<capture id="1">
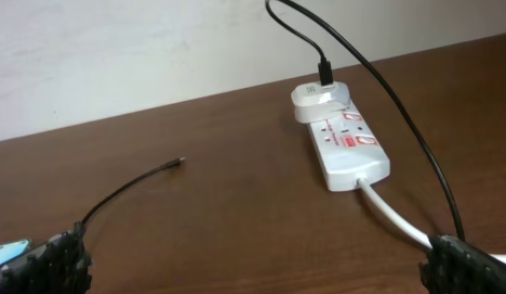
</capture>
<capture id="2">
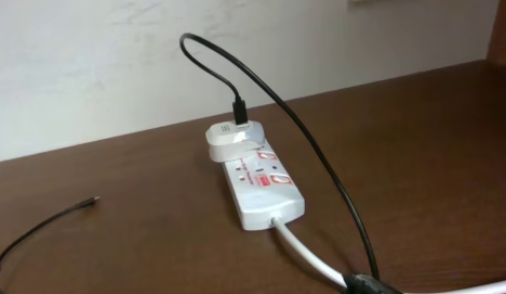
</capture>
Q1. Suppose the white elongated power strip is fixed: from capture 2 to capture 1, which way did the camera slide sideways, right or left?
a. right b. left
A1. b

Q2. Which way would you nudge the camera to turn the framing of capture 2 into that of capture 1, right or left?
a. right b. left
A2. b

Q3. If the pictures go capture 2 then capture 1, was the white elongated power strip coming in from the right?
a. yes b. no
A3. b

